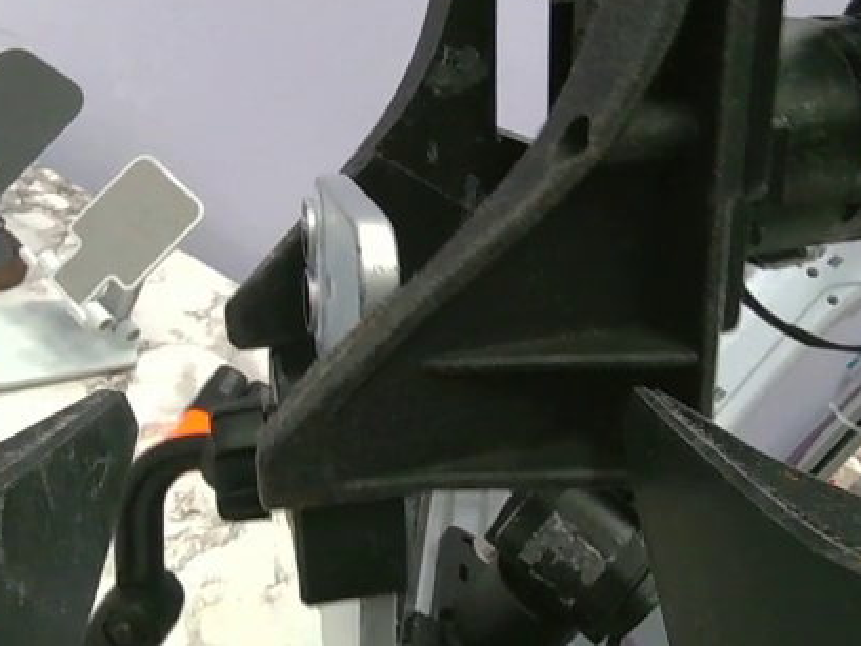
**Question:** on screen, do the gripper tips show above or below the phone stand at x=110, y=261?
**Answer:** below

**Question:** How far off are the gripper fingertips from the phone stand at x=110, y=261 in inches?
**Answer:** 15.0 inches

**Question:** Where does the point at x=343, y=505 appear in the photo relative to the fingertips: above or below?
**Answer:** below

